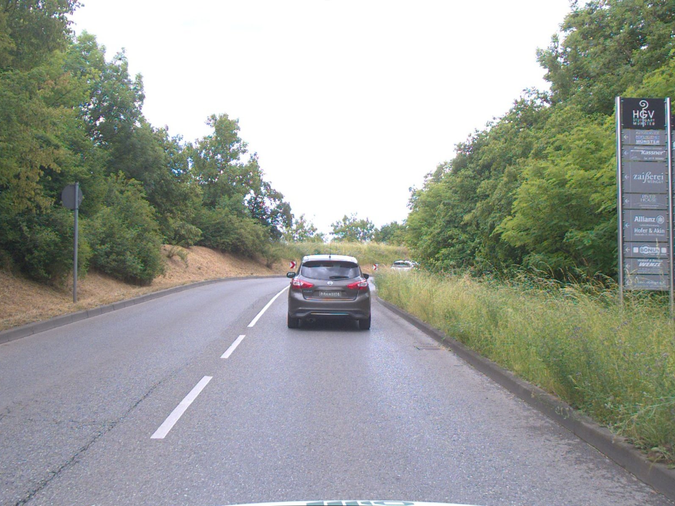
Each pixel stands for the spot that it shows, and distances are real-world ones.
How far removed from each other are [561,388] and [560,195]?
21.4 feet

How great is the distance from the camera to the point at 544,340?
7053 mm

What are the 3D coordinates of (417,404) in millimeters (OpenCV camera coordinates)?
(842, 1520, 7194)

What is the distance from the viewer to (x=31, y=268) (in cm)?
1827

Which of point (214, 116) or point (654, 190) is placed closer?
point (654, 190)

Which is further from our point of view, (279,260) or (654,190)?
(279,260)

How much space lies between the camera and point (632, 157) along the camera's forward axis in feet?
30.8

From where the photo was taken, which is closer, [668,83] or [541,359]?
[541,359]

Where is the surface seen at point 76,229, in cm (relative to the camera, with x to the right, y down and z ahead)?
(-734, -64, 1899)

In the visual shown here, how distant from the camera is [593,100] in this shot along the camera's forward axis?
2050cm

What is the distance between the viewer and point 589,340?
629 centimetres

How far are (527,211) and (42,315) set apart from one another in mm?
10099

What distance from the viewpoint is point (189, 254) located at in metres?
37.0

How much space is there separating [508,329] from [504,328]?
0.77 feet

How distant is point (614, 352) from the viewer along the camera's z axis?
537cm

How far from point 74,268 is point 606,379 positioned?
1604 centimetres

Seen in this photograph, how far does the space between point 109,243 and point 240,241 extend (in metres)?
24.9

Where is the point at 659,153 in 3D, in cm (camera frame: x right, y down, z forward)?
(440, -129, 939)

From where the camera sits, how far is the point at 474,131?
24478 mm

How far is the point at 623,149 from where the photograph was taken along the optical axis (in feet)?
30.3

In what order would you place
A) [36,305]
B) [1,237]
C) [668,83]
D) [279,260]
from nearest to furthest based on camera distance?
1. [668,83]
2. [36,305]
3. [1,237]
4. [279,260]

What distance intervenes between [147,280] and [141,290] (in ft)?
8.47

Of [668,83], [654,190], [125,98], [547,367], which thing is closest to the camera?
[547,367]
